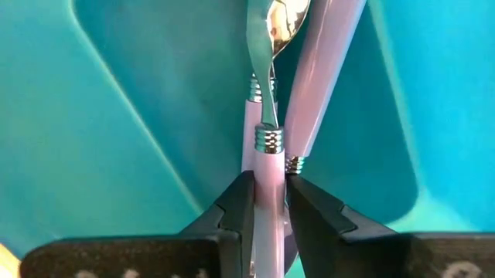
| lens-to-teal bin at (116, 116) distance (inches) | 4.4 |
| planar fingertip move to the teal bin at (116, 116) (inches) | 2.8 left, 1.0 up |
| Euclidean distance to the pink-handled spoon at (266, 167) from fingertips (inches) | 0.7 |
